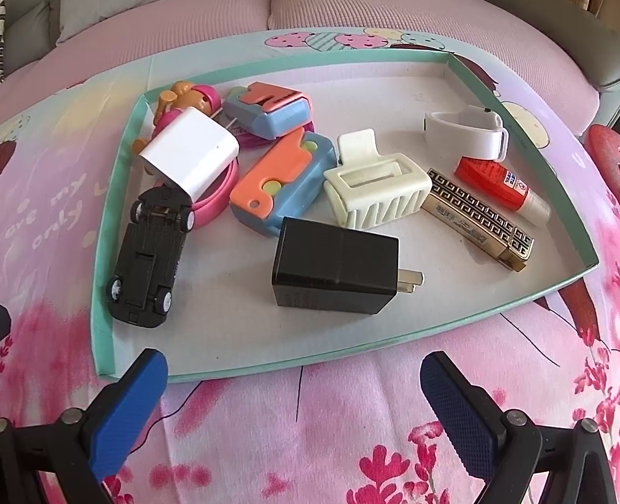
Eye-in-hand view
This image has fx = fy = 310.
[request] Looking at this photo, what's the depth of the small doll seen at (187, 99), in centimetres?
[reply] roughly 18.6 centimeters
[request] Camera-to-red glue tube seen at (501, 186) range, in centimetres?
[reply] roughly 16.5 centimeters
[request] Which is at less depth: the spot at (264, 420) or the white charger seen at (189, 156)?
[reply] the spot at (264, 420)
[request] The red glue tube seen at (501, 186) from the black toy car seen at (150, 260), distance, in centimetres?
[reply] roughly 21.1 centimeters
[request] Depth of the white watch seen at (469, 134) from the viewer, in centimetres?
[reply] roughly 16.0 centimeters
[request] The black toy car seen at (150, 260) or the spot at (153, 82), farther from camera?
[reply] the spot at (153, 82)
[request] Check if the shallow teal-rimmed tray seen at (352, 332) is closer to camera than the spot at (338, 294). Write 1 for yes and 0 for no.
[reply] 0
